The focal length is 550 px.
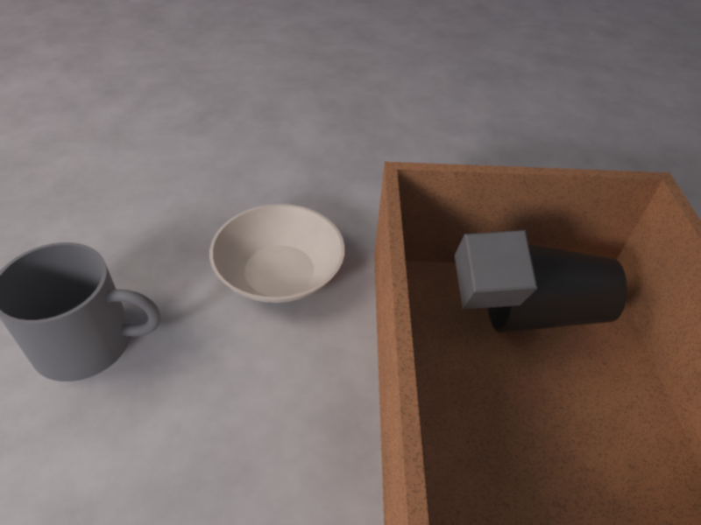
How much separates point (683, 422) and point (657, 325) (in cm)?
8.6

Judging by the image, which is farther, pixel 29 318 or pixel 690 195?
pixel 690 195

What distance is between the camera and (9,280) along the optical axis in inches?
17.38

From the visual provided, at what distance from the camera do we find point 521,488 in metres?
0.412

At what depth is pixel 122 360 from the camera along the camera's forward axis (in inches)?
18.71

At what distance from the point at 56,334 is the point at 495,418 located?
0.351 metres

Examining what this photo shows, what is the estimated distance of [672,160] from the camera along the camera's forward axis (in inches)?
28.36

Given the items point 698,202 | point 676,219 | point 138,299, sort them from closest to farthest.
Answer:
point 138,299 < point 676,219 < point 698,202

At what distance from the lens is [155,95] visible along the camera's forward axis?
773 mm

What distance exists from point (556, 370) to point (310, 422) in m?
0.221

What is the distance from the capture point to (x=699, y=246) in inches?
17.24

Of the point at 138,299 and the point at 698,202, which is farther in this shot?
the point at 698,202

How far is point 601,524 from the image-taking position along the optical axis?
396 millimetres

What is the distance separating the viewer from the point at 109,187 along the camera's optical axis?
63.2 centimetres

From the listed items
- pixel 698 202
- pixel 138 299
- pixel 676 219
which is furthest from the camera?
pixel 698 202

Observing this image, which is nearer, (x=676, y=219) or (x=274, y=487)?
(x=274, y=487)

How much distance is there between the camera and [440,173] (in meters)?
0.486

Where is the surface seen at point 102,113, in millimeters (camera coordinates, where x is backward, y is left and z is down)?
(-737, 333, -201)

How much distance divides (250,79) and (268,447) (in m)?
0.577

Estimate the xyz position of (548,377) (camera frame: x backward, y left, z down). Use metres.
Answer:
(-0.480, -0.173, 0.101)

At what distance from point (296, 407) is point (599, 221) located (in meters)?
0.334

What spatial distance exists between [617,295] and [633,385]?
0.270 ft

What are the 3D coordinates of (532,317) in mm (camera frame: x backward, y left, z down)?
(-464, -154, 46)
